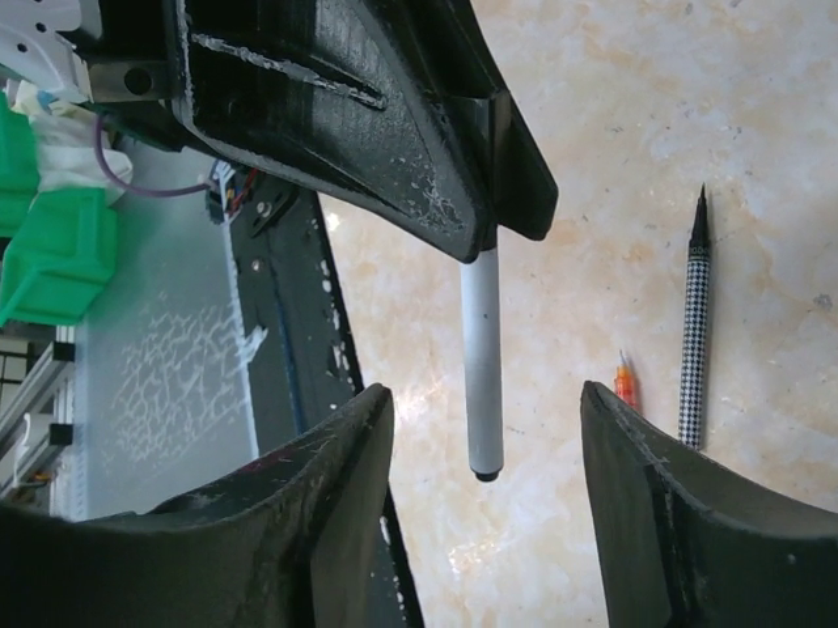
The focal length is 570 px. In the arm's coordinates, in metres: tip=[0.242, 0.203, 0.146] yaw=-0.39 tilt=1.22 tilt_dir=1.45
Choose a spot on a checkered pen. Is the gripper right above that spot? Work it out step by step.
Checkered pen: pixel (695, 347)
Spot straight below the gripper: (670, 426)
Error right in the picture: about 0.017 m
Error up in the picture: about 0.033 m
Picture right, in the arm's axes = (cos(yaw), sin(yaw)) = (cos(-0.39), sin(-0.39)) = (0.925, -0.380)
Picture up, in the arm's axes = (-sin(yaw), cos(yaw)) = (0.380, 0.925)
Move = error right * picture right + error up * picture up = 0.017 * (0.925, -0.380) + 0.033 * (0.380, 0.925) = (0.028, 0.024) m
Target = tip + move = (0.242, 0.203) + (0.028, 0.024) = (0.270, 0.227) m
Distance to move = sqrt(0.028^2 + 0.024^2) = 0.037 m
Lined up (within 0.02 m)? 0.037 >= 0.02, so no
